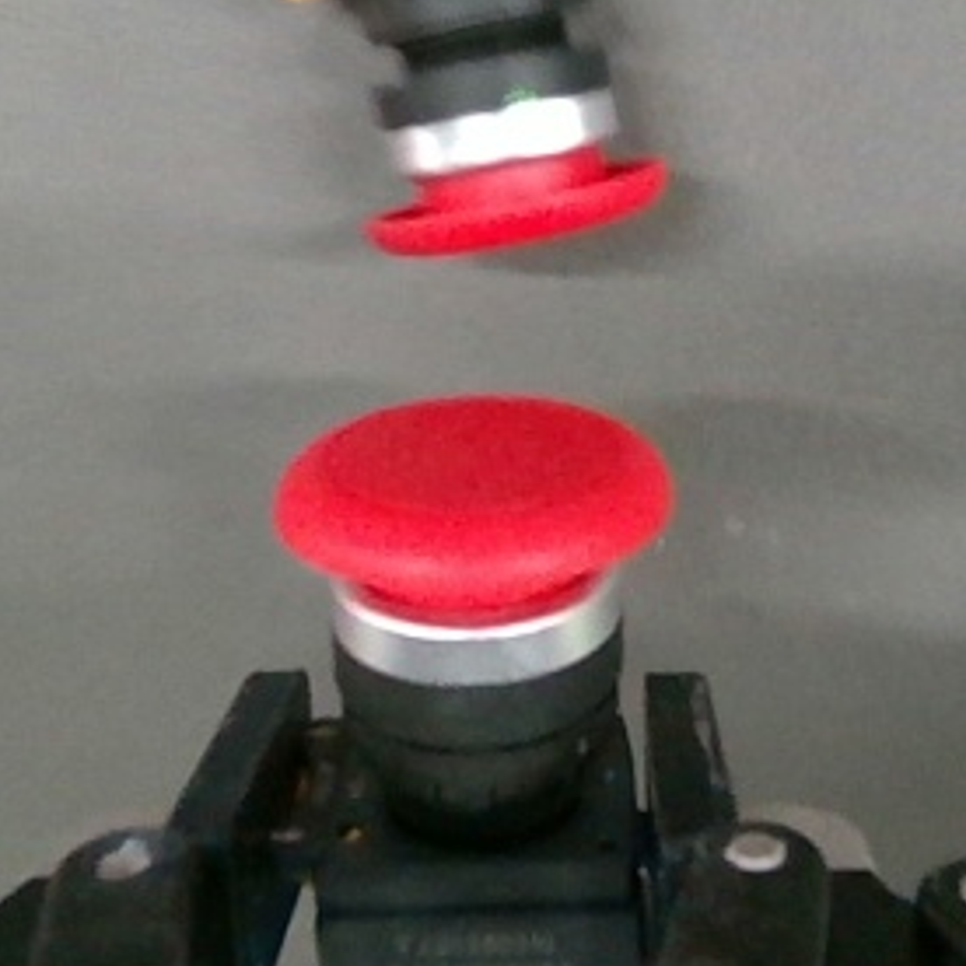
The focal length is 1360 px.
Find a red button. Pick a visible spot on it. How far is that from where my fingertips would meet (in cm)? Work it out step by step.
Where the fingertips would meet: pixel (478, 808), depth ≈ 16.4 cm
Red button: pixel (488, 509), depth ≈ 13.0 cm
Ahead = object depth - fingertip depth = 13.0 - 16.4 = -3.4 cm
Right of the fingertips ≈ 0.3 cm
Down from the fingertips ≈ -4.2 cm
Straight-line distance = sqrt(ahead^2 + right^2 + down^2) = sqrt((-3.4)^2 + 0.3^2 + (-4.2)^2) = 5.4 cm
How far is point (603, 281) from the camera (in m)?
0.20
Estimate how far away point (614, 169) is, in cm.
17.1
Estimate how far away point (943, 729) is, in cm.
21.1
